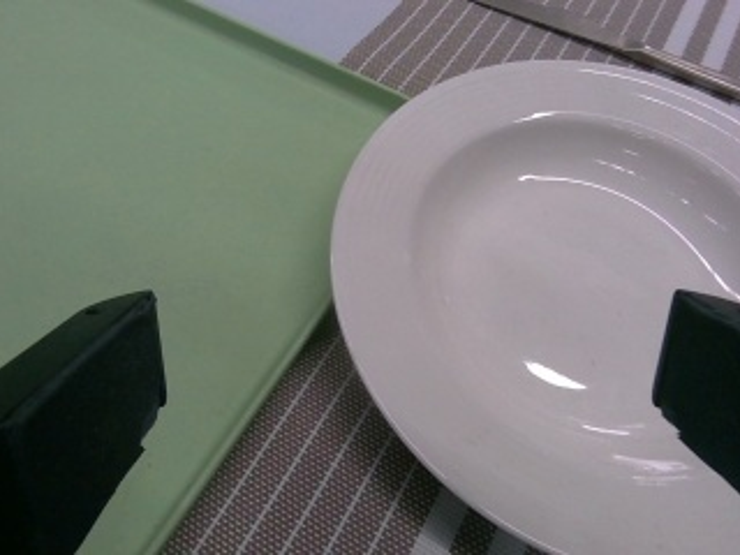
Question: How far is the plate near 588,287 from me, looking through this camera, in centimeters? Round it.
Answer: About 22 centimeters from the camera.

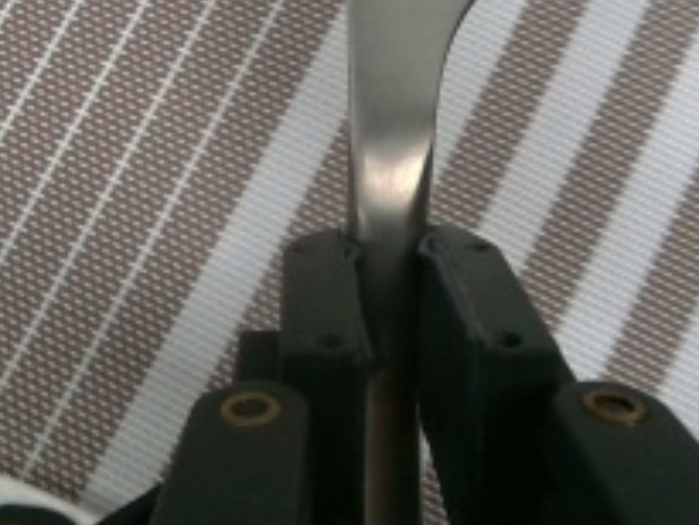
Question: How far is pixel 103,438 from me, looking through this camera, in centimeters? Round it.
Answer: About 14 centimeters from the camera.

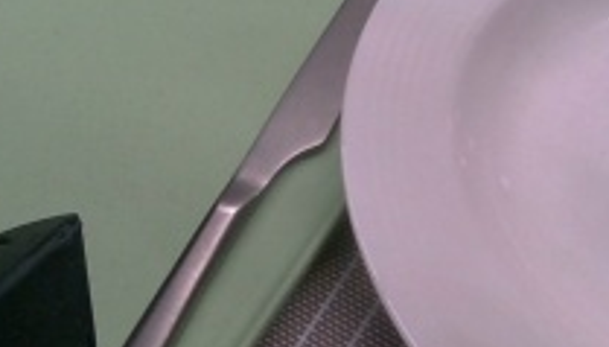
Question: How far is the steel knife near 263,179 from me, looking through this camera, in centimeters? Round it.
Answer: About 21 centimeters from the camera.

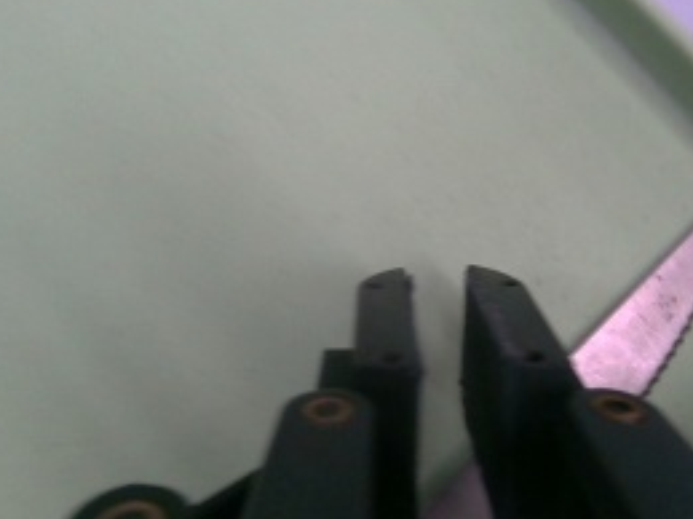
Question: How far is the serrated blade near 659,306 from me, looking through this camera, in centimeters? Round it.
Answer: About 11 centimeters from the camera.

